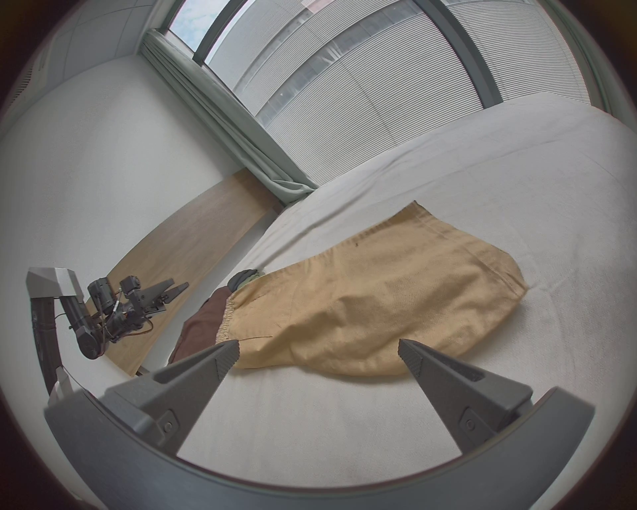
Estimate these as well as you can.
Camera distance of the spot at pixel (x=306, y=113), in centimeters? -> Around 90.2 cm.
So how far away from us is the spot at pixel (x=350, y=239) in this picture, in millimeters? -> Close to 335 mm.
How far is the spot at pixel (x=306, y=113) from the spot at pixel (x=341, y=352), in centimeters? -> 124.6 cm
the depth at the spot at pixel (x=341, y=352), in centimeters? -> It's roughly 17.2 cm from the lens.
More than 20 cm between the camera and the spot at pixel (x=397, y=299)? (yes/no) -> No
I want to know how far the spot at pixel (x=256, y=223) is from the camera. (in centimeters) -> Around 117.0 cm.
